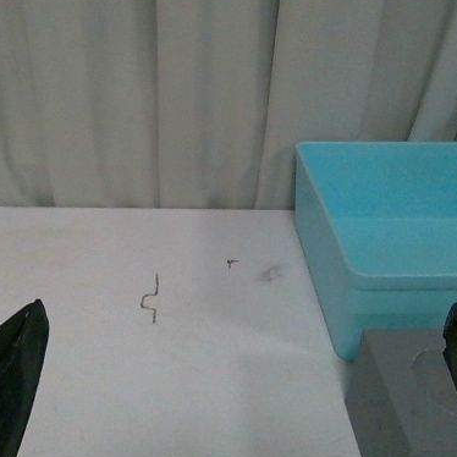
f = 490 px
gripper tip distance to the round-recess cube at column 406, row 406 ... 23.9 cm
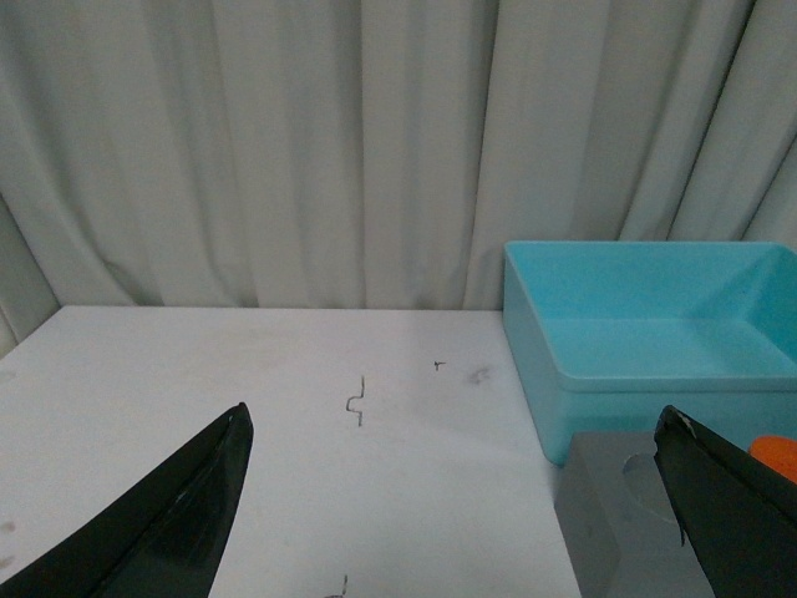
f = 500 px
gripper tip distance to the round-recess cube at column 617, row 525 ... 23.3 cm
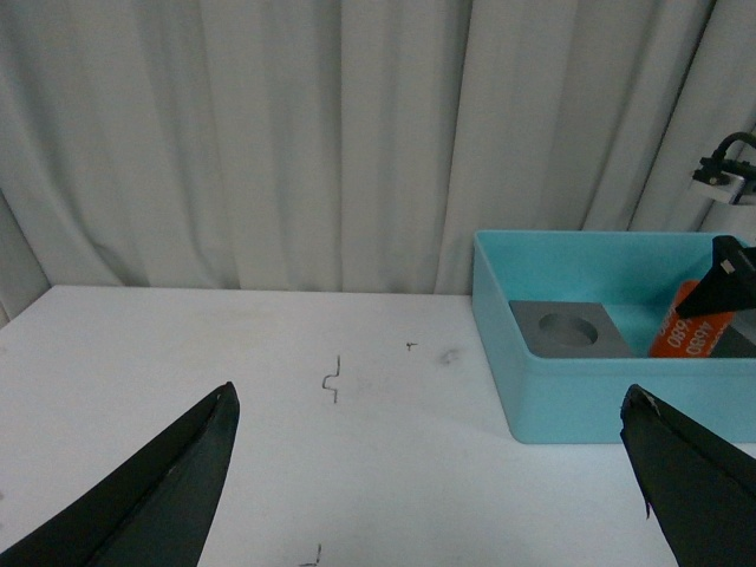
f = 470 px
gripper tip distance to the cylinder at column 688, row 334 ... 42.7 cm
